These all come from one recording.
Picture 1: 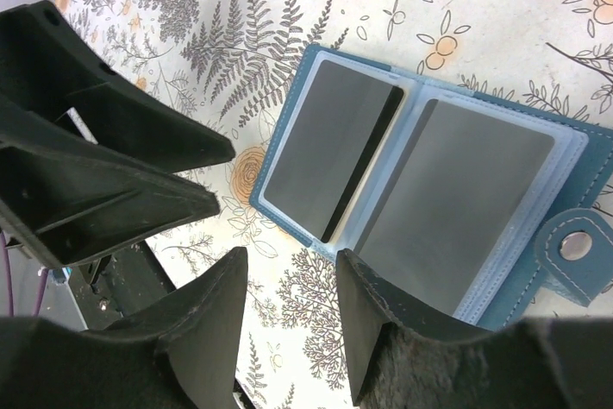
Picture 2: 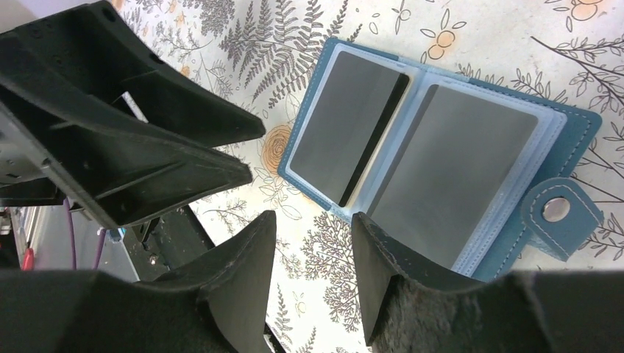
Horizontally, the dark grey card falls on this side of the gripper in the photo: right
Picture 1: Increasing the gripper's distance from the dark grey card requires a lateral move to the left.
